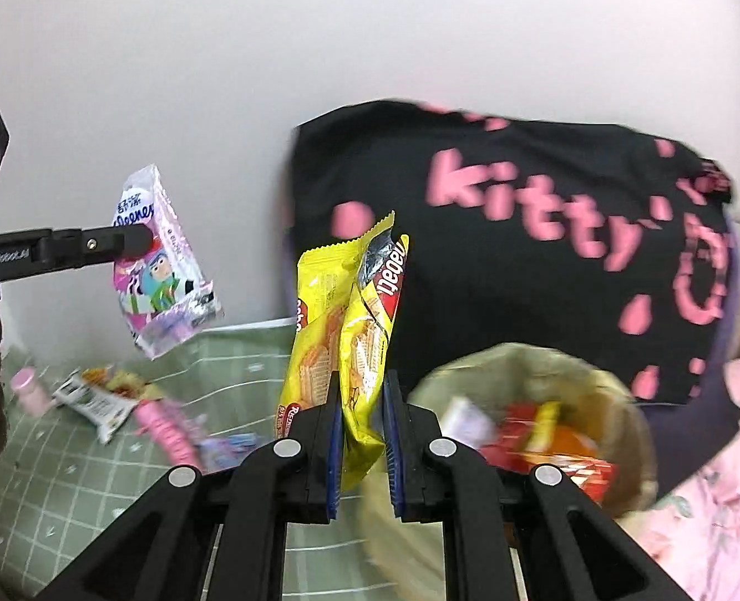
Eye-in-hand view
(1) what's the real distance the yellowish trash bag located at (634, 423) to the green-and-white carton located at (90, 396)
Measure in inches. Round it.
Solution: A string stretched from the yellowish trash bag located at (634, 423) to the green-and-white carton located at (90, 396) would measure 25 inches.
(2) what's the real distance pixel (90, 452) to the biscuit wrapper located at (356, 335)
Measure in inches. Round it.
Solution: A string stretched from pixel (90, 452) to the biscuit wrapper located at (356, 335) would measure 18 inches.
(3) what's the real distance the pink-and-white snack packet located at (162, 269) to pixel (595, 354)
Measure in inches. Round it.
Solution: A string stretched from the pink-and-white snack packet located at (162, 269) to pixel (595, 354) would measure 20 inches.
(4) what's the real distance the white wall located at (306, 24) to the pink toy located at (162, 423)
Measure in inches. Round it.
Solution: A string stretched from the white wall located at (306, 24) to the pink toy located at (162, 423) would measure 20 inches.
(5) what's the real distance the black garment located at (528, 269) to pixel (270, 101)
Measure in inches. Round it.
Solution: A string stretched from the black garment located at (528, 269) to pixel (270, 101) would measure 13 inches.
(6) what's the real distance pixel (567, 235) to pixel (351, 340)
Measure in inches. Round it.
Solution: A string stretched from pixel (567, 235) to pixel (351, 340) would measure 13 inches.
